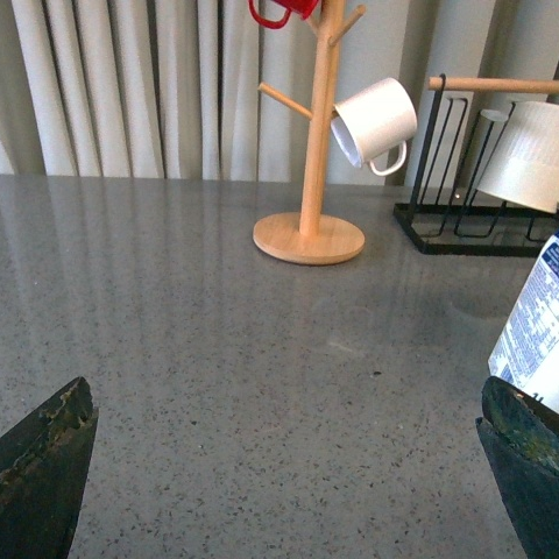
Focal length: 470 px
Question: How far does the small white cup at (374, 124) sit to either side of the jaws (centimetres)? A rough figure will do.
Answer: Right 13 cm.

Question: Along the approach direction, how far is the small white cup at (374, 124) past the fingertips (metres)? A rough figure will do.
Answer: Approx. 0.39 m.

